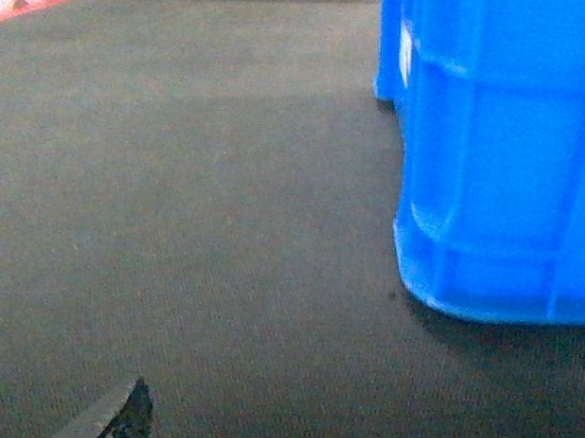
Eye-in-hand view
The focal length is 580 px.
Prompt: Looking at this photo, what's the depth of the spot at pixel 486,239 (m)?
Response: 0.193 metres

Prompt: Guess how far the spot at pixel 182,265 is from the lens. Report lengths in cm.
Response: 26.7 centimetres

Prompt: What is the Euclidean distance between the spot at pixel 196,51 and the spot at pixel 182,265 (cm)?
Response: 46.7 centimetres

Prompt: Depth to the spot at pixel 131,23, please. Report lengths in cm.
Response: 84.1 centimetres

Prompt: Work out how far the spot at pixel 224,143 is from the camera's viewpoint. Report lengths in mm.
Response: 407 millimetres

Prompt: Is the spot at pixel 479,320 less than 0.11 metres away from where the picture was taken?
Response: No

